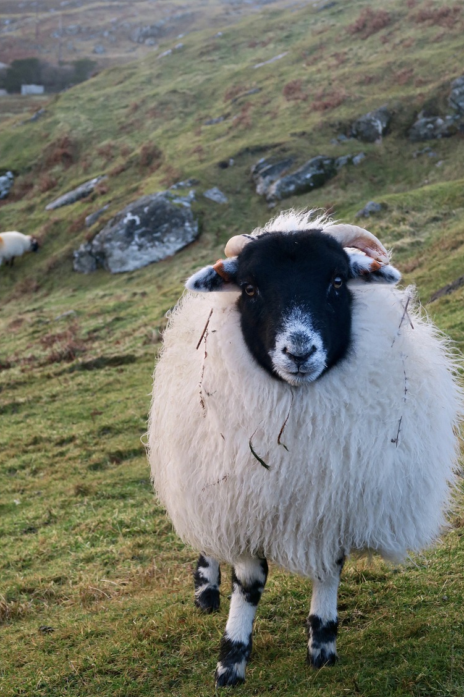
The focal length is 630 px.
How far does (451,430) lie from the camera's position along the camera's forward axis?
185 inches

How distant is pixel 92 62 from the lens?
7084 cm

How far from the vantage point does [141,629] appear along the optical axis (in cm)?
512

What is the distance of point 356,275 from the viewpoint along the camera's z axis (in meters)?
4.44

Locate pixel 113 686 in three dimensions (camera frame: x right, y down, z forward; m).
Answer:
(-0.85, 2.44, 4.50)

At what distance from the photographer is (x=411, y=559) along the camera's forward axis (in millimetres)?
5346

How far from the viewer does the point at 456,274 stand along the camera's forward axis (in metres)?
14.0

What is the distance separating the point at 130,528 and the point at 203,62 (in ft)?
136

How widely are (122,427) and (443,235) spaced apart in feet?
34.5

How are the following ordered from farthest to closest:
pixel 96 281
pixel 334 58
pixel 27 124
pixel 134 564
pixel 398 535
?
pixel 27 124 → pixel 334 58 → pixel 96 281 → pixel 134 564 → pixel 398 535

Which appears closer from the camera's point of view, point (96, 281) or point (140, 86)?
point (96, 281)

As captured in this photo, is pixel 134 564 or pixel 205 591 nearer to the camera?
pixel 205 591

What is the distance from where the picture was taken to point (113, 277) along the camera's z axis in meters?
24.6

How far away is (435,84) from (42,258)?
1768cm

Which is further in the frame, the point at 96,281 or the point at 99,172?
the point at 99,172

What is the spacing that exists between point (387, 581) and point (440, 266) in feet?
35.3

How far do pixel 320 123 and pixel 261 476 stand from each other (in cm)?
2423

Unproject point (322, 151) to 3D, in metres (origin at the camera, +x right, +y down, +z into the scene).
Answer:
(3.53, -7.67, 24.42)

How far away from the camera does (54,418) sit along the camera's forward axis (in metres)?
12.7

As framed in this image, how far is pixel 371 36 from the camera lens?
32692 millimetres

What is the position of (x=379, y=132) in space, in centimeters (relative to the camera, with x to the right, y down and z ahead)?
(571, -838, 2437)

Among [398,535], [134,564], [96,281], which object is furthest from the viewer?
[96,281]

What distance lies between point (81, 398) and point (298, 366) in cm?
1060
